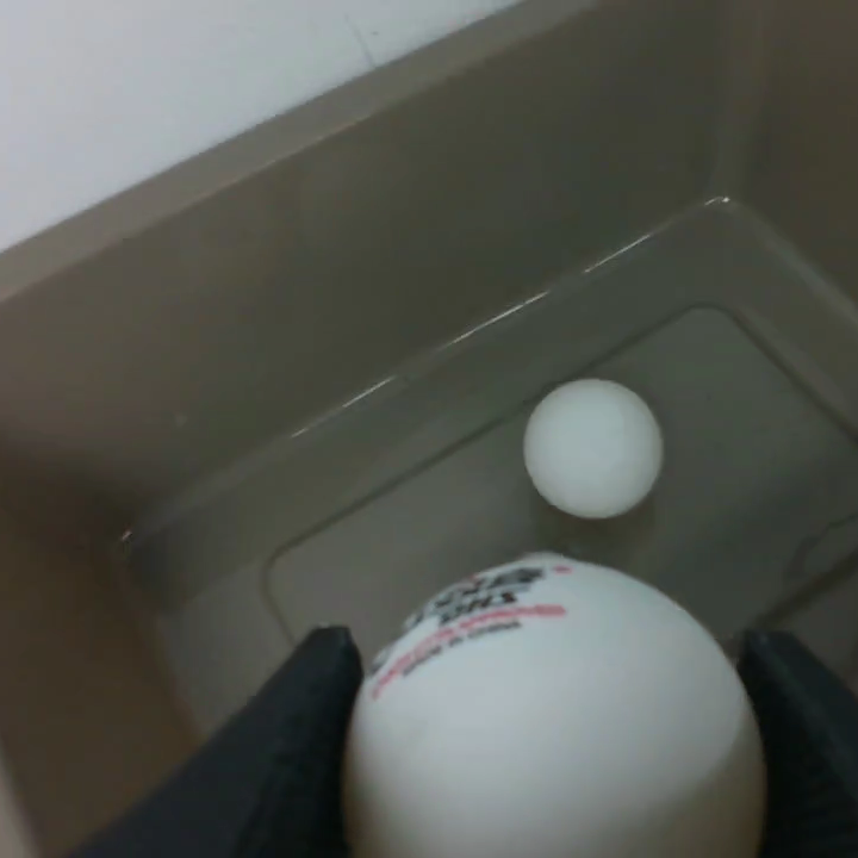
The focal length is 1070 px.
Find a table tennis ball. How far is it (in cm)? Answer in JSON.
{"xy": [557, 743], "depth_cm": 8.8}
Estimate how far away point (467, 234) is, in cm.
34.3
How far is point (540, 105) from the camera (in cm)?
32.4
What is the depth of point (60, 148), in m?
0.27
